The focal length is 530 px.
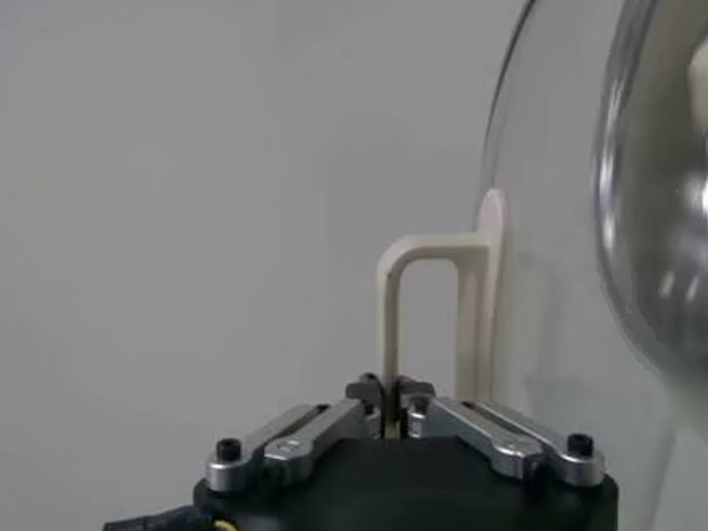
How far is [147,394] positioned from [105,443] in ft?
0.26

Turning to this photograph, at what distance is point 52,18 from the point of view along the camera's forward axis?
1.658 ft

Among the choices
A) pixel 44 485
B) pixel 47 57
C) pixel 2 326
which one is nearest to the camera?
pixel 47 57

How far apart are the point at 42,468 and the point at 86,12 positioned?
491mm

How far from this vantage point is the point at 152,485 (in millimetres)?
604

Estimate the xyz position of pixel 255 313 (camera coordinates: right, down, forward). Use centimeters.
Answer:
(-10.4, 5.1, 56.1)

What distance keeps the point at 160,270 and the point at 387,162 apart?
260 mm

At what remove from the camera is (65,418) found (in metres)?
0.59

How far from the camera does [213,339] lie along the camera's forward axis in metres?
0.57

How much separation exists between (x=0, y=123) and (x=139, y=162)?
0.14 metres

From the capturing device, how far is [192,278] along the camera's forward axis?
55.5 centimetres

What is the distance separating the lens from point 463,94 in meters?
0.51

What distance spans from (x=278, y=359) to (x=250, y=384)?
0.04 meters

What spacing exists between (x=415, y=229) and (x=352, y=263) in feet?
0.24

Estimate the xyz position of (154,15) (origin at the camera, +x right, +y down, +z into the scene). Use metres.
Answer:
(-0.192, -0.239, 0.505)

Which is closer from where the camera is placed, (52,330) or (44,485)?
(52,330)

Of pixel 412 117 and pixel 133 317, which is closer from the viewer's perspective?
pixel 412 117

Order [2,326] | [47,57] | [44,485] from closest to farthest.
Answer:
[47,57] → [2,326] → [44,485]

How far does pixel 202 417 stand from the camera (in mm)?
586

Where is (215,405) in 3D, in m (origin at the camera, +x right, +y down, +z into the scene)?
(-0.152, 0.154, 0.583)

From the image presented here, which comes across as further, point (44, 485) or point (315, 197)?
point (44, 485)

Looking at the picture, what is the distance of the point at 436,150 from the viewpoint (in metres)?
0.52

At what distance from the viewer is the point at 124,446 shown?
1.949ft
